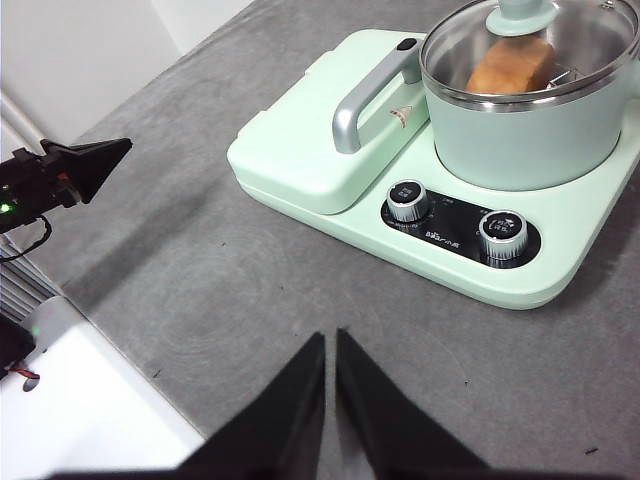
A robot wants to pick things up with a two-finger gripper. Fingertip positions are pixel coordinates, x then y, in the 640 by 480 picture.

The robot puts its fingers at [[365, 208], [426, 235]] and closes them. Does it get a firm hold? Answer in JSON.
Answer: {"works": false, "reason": "slips"}

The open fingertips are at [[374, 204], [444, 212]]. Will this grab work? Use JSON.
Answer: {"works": true}

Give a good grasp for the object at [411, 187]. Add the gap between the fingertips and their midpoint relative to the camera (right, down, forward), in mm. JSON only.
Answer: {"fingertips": [[375, 200], [443, 213]], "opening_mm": 64, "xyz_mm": [70, -28, 391]}

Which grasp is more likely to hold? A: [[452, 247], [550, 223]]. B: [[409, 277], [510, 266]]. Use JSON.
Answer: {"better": "A", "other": "misses"}

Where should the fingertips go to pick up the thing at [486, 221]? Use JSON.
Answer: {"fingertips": [[464, 240], [544, 238]]}

